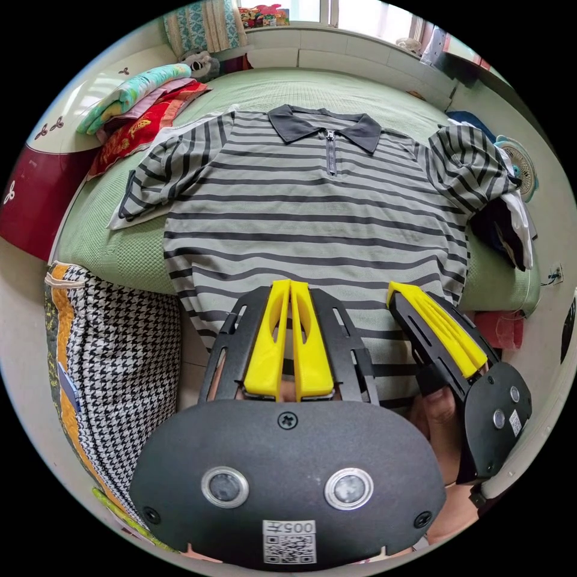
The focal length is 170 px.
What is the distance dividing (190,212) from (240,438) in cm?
33.6

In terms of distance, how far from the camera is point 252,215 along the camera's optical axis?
0.263 meters

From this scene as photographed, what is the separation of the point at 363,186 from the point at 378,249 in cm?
13.8

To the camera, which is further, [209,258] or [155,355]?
[155,355]

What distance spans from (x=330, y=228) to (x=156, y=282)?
354mm

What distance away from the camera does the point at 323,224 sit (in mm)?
257

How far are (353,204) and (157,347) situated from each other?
0.729m

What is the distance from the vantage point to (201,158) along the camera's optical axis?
243mm

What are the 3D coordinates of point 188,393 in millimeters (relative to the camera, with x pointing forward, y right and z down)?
(638, -495, 486)

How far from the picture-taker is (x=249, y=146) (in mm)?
280

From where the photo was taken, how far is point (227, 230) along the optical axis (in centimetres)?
25.8

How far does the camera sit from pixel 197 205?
0.259 m

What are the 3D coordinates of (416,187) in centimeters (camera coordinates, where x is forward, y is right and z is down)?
(26.8, 27.9, -23.5)

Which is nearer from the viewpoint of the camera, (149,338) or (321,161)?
(321,161)

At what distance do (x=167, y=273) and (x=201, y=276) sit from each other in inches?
4.10

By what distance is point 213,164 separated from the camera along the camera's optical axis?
258 mm

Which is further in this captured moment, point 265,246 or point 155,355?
point 155,355

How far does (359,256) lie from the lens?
0.242 meters

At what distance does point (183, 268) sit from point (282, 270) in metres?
0.174

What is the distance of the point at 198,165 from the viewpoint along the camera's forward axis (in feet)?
0.813

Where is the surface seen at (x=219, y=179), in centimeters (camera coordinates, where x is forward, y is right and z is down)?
(26.5, -13.7, -21.8)
